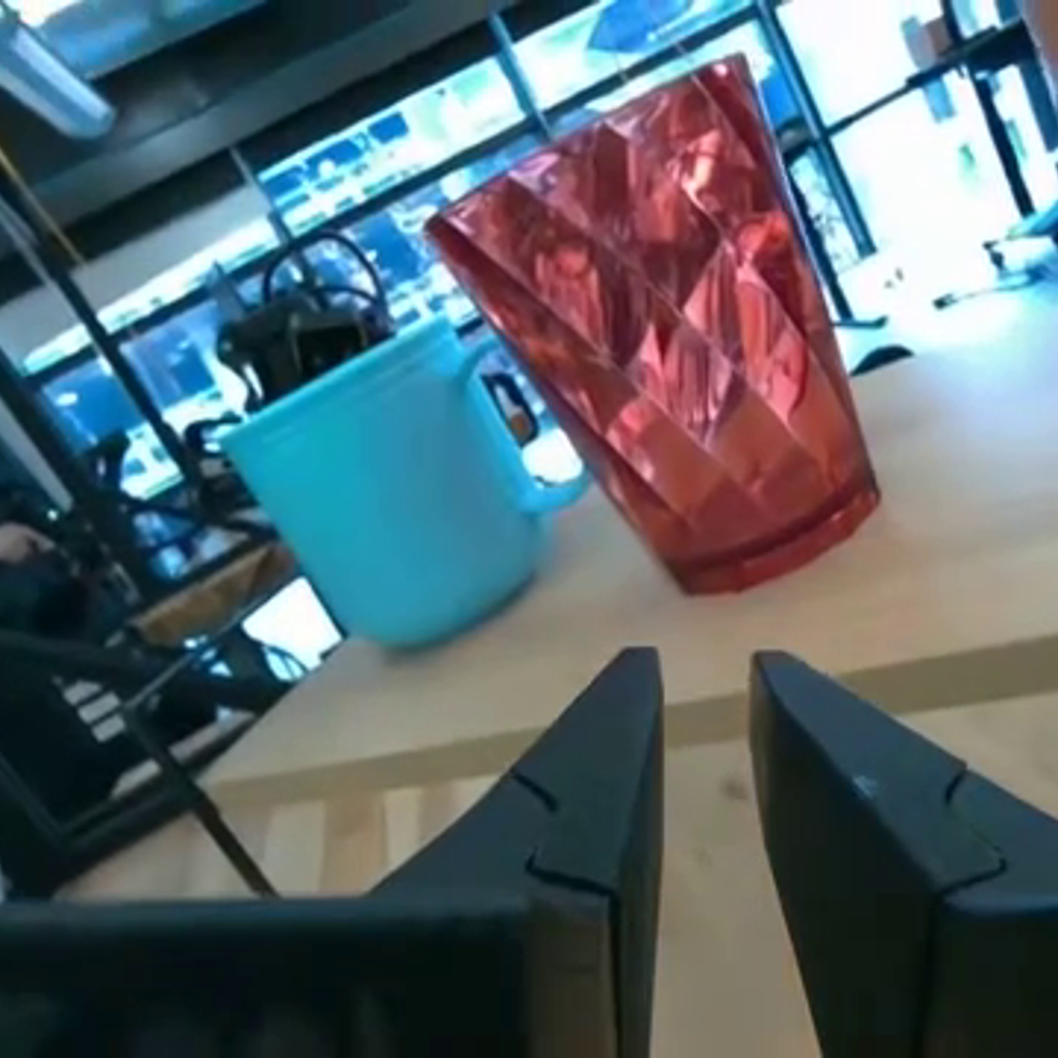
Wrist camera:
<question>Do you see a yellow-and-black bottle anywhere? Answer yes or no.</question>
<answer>no</answer>
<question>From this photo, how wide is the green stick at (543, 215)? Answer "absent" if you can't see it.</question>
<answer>absent</answer>
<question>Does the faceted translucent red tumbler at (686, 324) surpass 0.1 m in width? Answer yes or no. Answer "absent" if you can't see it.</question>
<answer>no</answer>
